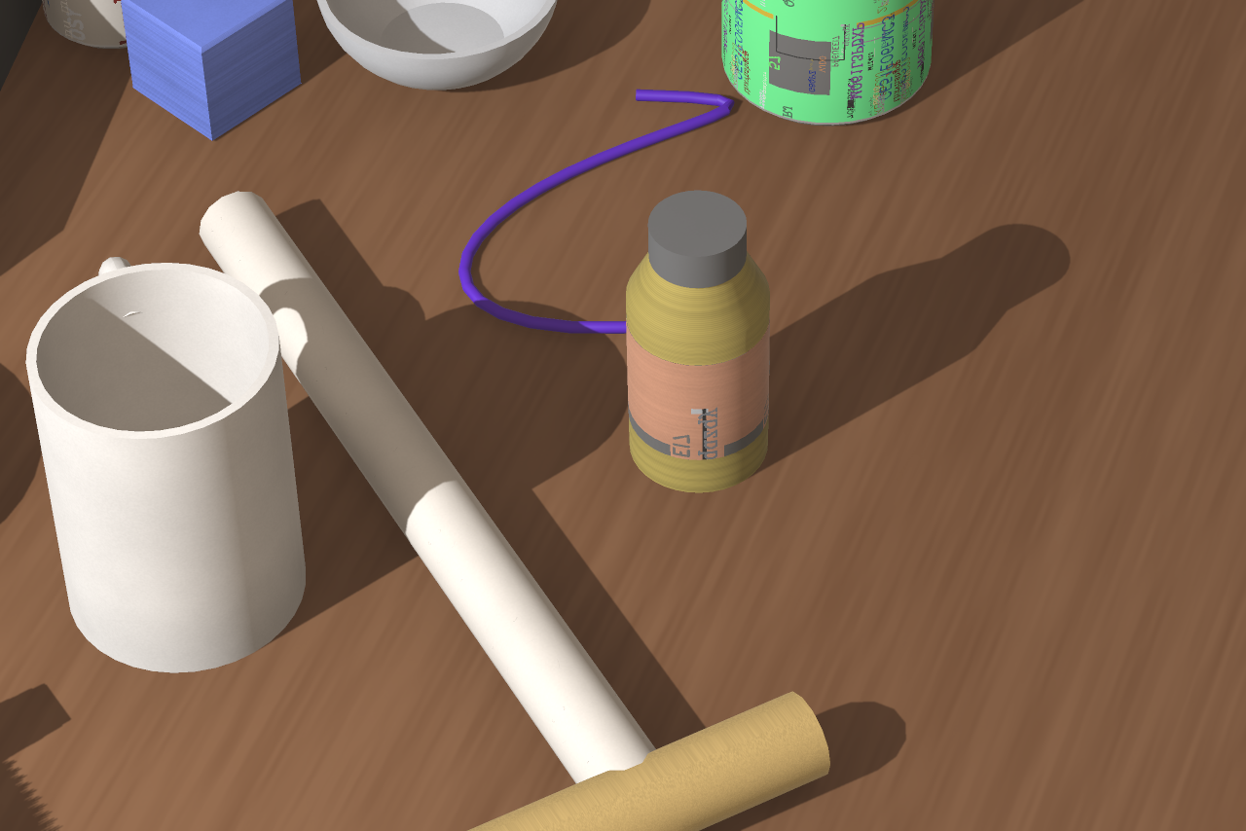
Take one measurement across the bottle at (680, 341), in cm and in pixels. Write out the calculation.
Physical span ≈ 4.4 cm
Endpoints: (627, 341), (769, 341)
Span in pixels = 769 − 627 = 142 px
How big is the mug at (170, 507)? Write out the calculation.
Physical span ≈ 12.5 cm
Endpoints: (143, 265), (189, 671)
Span in pixels = √((189 − 143)² + (671 − 265)²) = 409 px
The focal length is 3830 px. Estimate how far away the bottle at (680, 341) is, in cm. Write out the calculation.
Depth = focal length × physical span ÷ span in pixels = 3830 × 4.4 ÷ 142 = 118.7 cm
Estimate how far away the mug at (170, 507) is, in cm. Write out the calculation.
Depth = focal length × physical span ÷ span in pixels = 3830 × 12.5 ÷ 409 = 117.1 cm
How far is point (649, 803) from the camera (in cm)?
109.6
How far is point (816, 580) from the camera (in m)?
1.188
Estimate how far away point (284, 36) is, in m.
1.339
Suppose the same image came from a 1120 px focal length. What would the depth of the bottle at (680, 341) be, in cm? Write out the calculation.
Depth = focal length × physical span ÷ span in pixels = 1120 × 4.4 ÷ 142 = 34.7 cm
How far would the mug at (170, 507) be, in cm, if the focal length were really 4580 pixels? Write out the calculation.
Depth = focal length × physical span ÷ span in pixels = 4580 × 12.5 ÷ 409 = 140.0 cm
